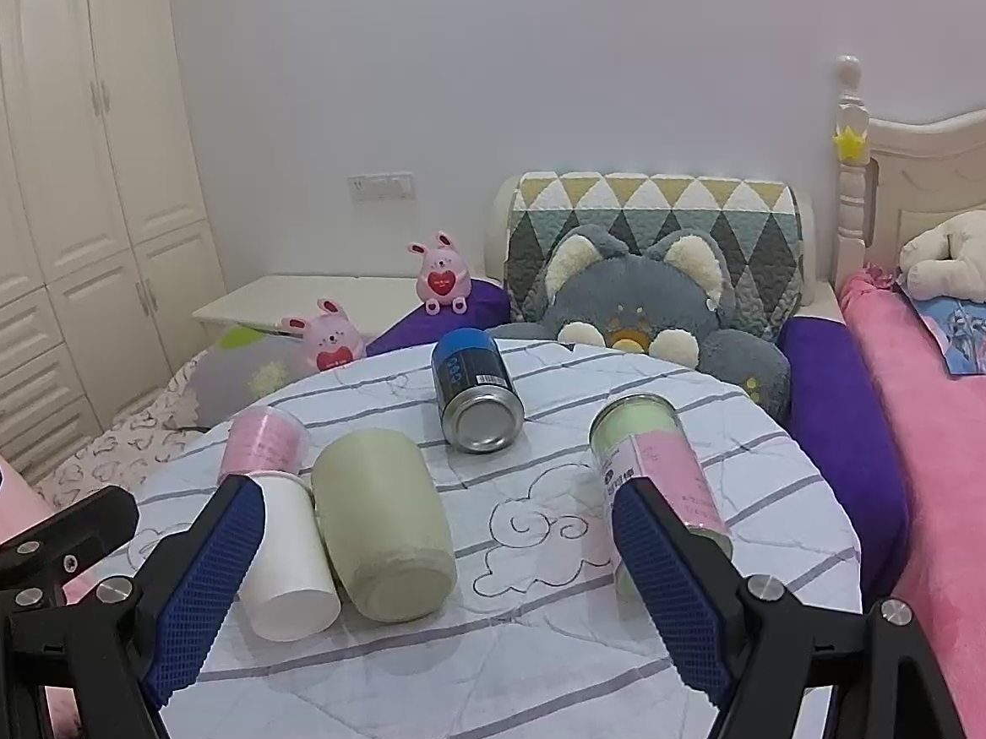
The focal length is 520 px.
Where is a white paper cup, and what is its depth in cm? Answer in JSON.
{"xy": [287, 594], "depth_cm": 23.9}
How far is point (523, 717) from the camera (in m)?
0.202
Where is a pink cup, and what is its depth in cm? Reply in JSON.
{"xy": [264, 437], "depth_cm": 37.3}
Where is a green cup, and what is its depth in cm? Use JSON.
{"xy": [377, 502], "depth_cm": 28.1}
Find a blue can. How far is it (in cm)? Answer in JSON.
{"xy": [476, 395], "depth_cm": 38.8}
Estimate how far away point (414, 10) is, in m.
1.200
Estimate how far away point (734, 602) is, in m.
0.069
